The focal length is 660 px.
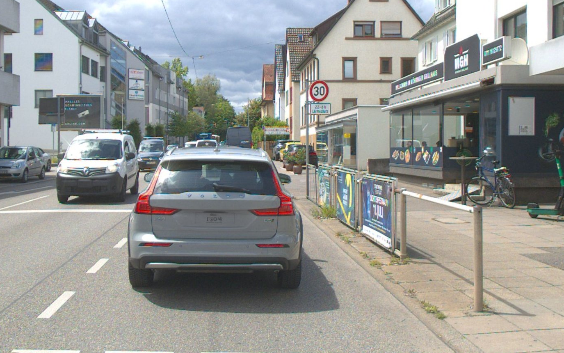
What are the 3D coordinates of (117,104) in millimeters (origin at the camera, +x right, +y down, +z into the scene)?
(-17691, -7319, 69975)

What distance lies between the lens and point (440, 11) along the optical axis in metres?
39.4

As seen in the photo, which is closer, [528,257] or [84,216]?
[528,257]

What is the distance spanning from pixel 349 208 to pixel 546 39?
1104cm

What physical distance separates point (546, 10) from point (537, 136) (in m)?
5.78

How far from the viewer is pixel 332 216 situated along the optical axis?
13813 millimetres

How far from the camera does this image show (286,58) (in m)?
69.9

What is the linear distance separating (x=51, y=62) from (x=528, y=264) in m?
61.9

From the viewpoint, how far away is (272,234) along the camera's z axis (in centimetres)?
630

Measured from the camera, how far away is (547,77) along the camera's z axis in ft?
51.5

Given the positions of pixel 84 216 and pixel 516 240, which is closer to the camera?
pixel 516 240

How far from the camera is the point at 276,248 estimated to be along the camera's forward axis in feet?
20.4

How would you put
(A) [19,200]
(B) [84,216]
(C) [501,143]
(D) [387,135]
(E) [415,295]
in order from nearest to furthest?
(E) [415,295] < (B) [84,216] < (C) [501,143] < (A) [19,200] < (D) [387,135]

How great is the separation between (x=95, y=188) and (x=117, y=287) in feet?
34.7

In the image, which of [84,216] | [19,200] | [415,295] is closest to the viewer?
[415,295]

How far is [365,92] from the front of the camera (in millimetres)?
48283

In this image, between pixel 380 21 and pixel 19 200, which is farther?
pixel 380 21

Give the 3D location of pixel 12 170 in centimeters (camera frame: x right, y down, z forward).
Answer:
(-1102, -21, 2655)

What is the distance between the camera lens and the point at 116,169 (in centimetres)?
1798

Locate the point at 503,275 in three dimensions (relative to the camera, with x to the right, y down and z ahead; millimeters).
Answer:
(2495, 1059, 7673)

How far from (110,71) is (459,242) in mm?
63641

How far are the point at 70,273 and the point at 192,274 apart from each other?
2.10 metres

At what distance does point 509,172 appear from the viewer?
15254 millimetres
